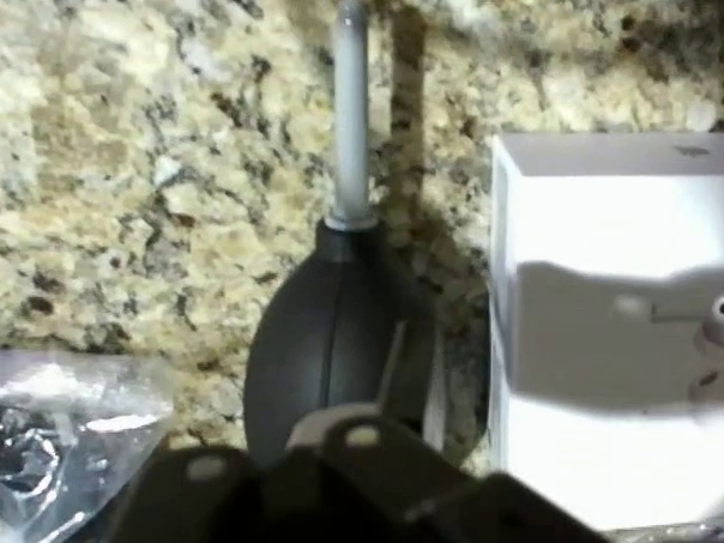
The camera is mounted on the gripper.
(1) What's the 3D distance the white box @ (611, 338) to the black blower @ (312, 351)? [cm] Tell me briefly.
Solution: Best guess: 7.3 centimeters.
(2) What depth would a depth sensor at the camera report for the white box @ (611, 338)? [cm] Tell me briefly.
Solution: I'd estimate 21.1 centimeters.
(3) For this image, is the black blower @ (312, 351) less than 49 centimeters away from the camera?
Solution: Yep
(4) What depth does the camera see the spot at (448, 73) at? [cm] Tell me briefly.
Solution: Depth: 23.5 centimeters.
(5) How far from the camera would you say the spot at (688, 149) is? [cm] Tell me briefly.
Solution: I'd say 22.2 centimeters.
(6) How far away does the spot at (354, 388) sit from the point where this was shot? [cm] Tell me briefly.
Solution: Its depth is about 21.8 centimeters.
